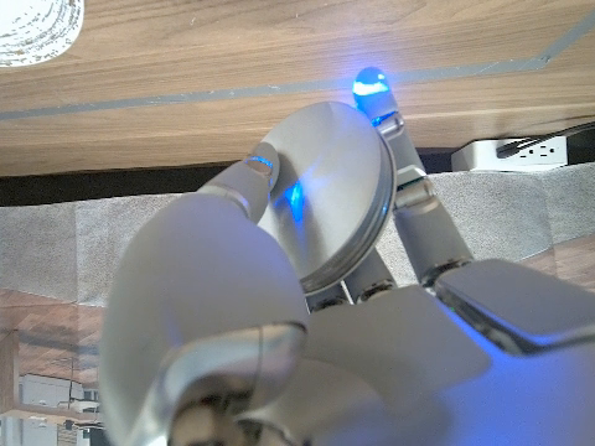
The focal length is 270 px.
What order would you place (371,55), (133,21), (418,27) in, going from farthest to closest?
1. (371,55)
2. (418,27)
3. (133,21)

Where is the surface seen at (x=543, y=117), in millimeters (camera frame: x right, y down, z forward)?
(342, -136, 451)

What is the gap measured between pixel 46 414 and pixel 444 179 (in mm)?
881

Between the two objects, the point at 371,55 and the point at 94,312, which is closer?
the point at 371,55

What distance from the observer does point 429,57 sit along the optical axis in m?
0.29

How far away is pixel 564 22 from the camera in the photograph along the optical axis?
26.6 cm

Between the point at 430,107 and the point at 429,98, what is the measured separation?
0.087 ft

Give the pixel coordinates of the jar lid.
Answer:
(339, 186)

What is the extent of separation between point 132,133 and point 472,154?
570mm

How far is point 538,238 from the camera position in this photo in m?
0.54

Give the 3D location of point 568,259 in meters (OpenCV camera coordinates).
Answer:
(0.460, 0.061, 0.545)

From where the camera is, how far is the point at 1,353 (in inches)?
19.20

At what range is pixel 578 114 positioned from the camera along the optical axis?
0.45 metres

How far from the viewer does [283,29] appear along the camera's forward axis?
234mm

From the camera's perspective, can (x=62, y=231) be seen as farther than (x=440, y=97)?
Yes

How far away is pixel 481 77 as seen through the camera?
1.100 feet

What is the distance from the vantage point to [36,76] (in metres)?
0.25

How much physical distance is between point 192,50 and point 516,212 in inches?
22.38
